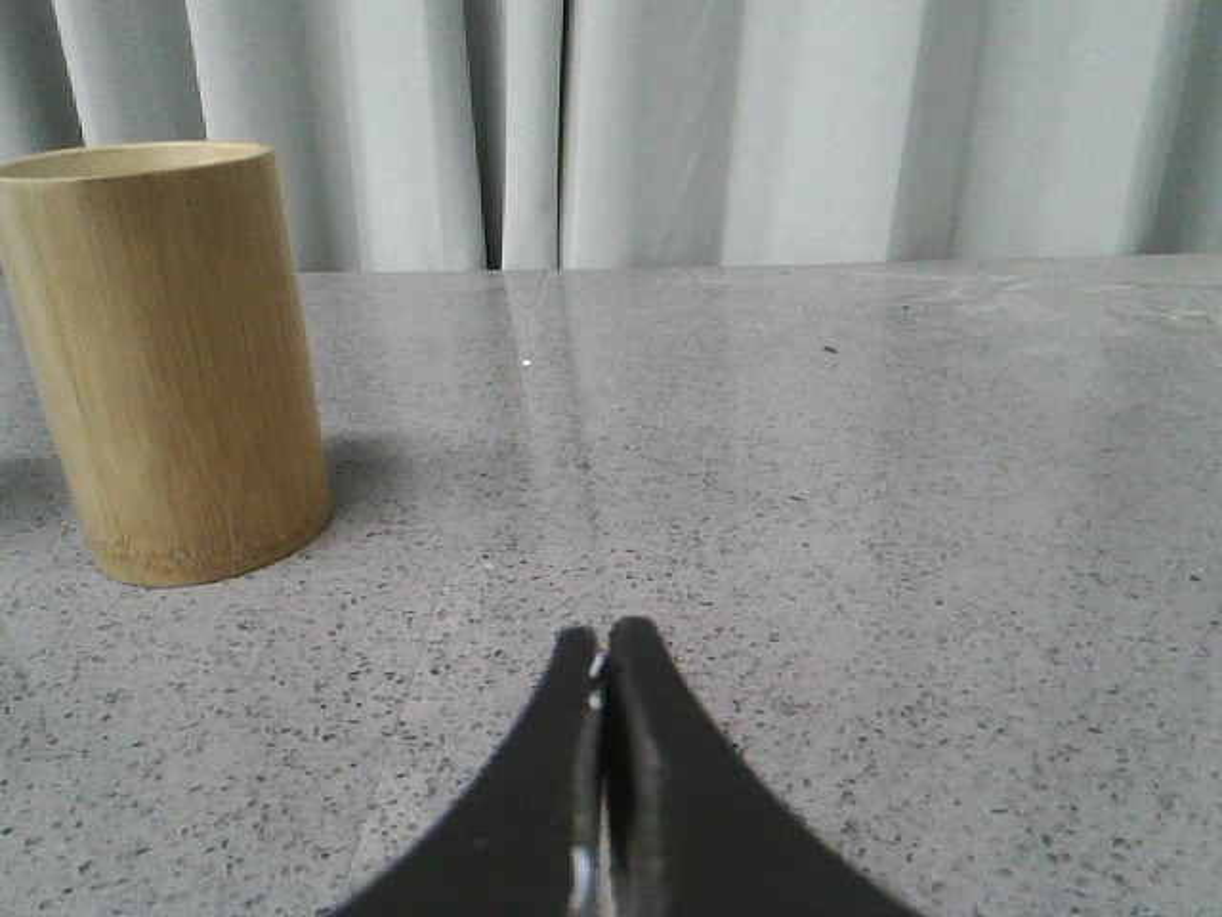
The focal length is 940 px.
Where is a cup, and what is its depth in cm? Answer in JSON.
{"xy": [146, 256], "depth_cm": 26.2}
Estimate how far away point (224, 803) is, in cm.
21.9
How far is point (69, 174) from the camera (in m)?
0.302
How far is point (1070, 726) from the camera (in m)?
0.234
